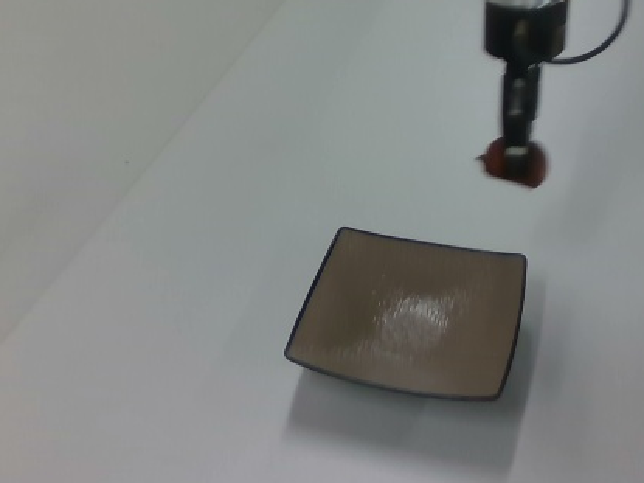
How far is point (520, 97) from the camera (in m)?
0.856
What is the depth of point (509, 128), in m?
0.867
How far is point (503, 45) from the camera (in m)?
0.853
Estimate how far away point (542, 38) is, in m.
0.840
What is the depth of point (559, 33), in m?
0.847
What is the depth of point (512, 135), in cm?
89.2
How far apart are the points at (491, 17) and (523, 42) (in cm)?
3.8
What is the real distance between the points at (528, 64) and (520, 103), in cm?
3.5
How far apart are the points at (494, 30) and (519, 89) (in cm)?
5.8
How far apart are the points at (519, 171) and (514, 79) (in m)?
0.104
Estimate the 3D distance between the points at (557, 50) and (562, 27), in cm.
2.1
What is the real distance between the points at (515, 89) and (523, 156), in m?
0.082
